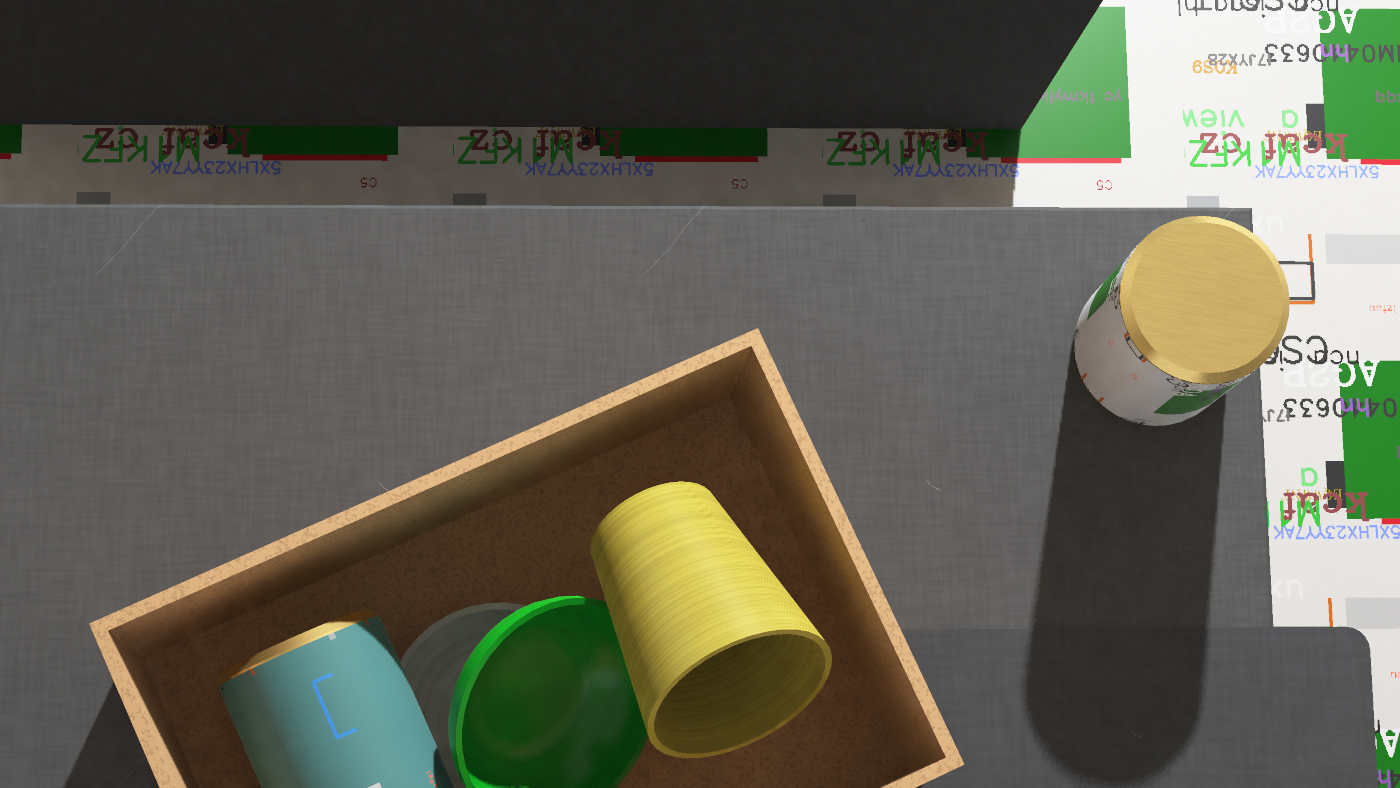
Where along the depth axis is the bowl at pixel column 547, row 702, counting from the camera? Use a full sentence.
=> The camera is separated from the bowl at pixel column 547, row 702 by 1.26 m.
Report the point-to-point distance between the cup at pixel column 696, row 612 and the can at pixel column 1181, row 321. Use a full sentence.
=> The real-world distance between the cup at pixel column 696, row 612 and the can at pixel column 1181, row 321 is approximately 0.25 m.
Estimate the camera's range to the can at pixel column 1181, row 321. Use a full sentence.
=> From where the picture was taken, the can at pixel column 1181, row 321 is about 1.24 m away.
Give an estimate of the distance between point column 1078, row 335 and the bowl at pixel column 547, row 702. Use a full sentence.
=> The actual distance between point column 1078, row 335 and the bowl at pixel column 547, row 702 is close to 0.30 m.
